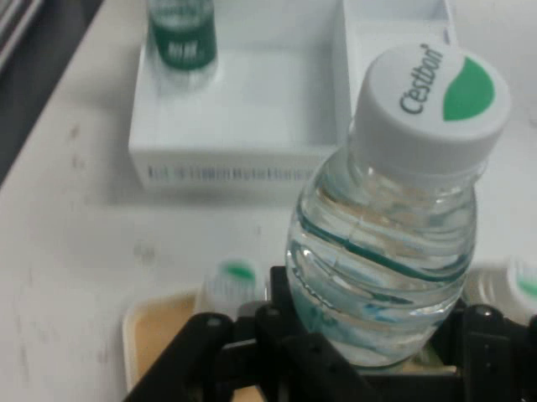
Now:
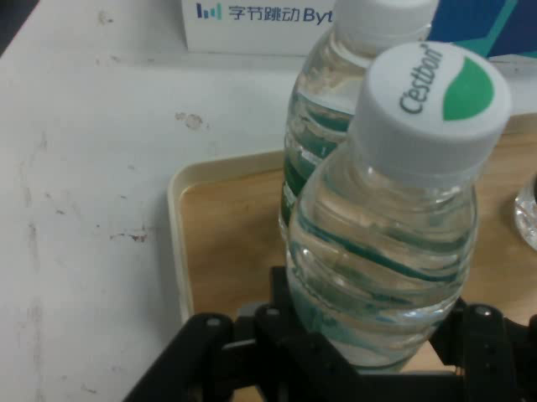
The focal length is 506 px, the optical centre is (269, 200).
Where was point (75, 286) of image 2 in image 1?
[55, 401]
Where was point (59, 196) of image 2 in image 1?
[42, 325]
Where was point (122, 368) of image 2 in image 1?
out of view
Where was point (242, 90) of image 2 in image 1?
[185, 226]
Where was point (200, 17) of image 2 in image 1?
[151, 176]
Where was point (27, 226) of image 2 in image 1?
[19, 351]
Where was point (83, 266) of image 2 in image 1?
[60, 384]
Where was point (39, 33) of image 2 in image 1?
[24, 176]
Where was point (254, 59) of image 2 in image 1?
[196, 196]
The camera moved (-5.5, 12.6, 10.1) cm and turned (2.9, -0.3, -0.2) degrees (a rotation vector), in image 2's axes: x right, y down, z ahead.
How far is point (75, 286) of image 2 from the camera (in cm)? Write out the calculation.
Match in image 1: (55, 401)
Lens distortion: small
Corrected for the turn = (55, 401) rotated by (-2.9, 0.3, 0.2) degrees = (53, 430)
Disparity in y = 430 - 286 = 144 px
Pixels from centre = 430 - 200 = 230 px
Depth = (focal length * move down - pixels from centre * move ahead) / disparity = (506 * 12.6 - 230 * 10.1) / 144 = (6375.6 - 2323) / 144 = 4052.6 / 144 = 28.1 cm
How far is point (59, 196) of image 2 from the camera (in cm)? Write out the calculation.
Match in image 1: (42, 325)
Lens distortion: small
Corrected for the turn = (42, 325) rotated by (-2.9, 0.3, 0.2) degrees = (42, 351)
Disparity in y = 351 - 196 = 155 px
Pixels from centre = 351 - 200 = 151 px
Depth = (focal length * move down - pixels from centre * move ahead) / disparity = (506 * 12.6 - 151 * 10.1) / 155 = (6375.6 - 1525.1) / 155 = 4850.5 / 155 = 31.3 cm
